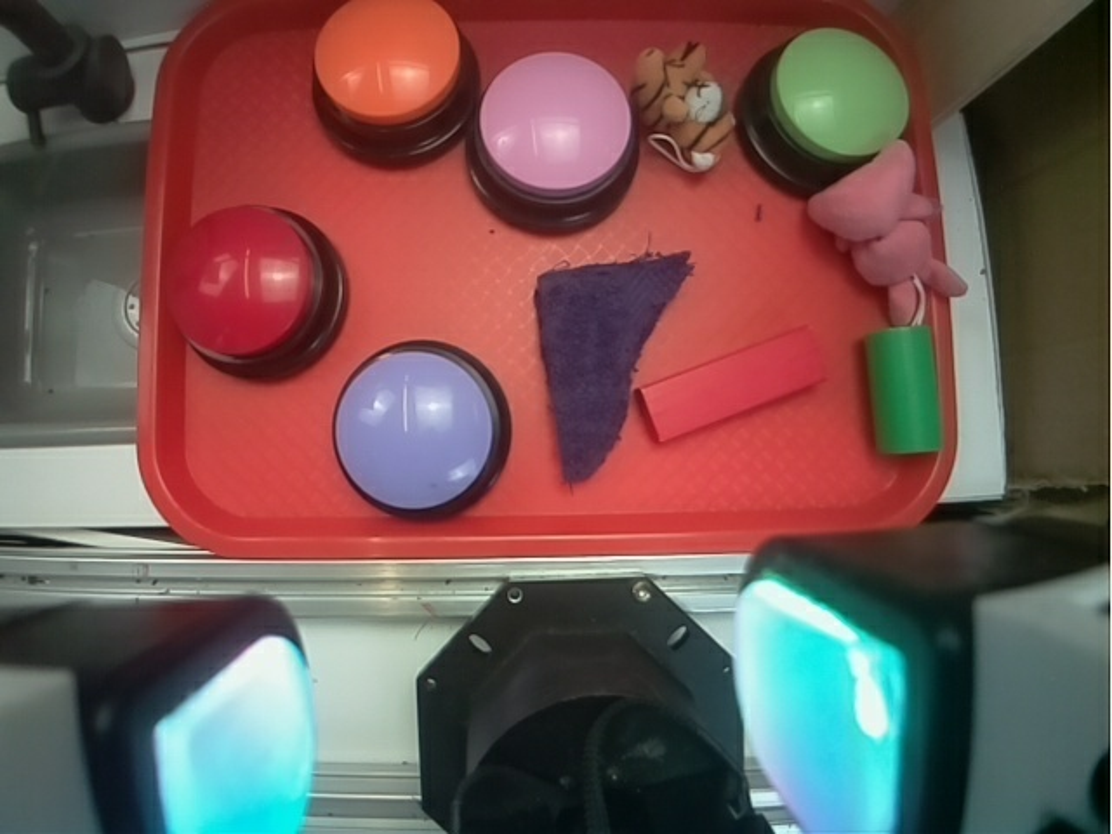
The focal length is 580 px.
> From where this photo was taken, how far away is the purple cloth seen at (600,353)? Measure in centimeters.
28 centimeters.
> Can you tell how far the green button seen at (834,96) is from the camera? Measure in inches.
10 inches.
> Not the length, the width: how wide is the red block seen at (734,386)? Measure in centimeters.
3 centimeters.
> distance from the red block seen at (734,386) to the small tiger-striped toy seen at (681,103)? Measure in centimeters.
14 centimeters.
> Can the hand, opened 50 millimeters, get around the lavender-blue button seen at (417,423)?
No.
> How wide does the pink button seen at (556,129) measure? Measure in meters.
0.07 meters.
